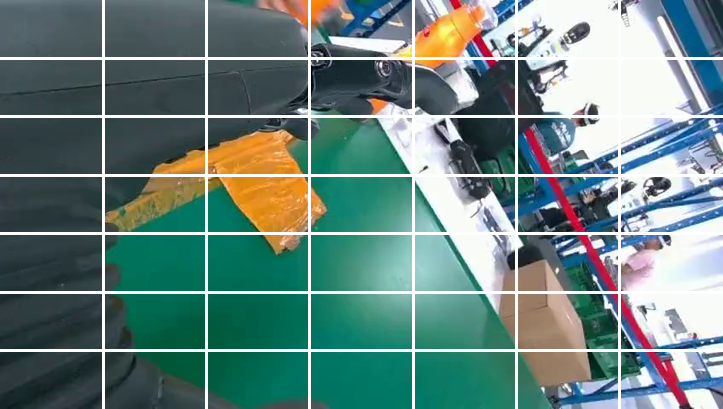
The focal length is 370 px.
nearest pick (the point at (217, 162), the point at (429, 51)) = The point at (217, 162).
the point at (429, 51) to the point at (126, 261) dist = 0.563m.
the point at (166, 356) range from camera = 0.295m.
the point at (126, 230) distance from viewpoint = 0.313m.
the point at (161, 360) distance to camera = 0.292m.
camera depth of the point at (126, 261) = 0.303m.
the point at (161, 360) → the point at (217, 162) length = 0.211m.
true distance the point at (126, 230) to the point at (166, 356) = 0.112m.
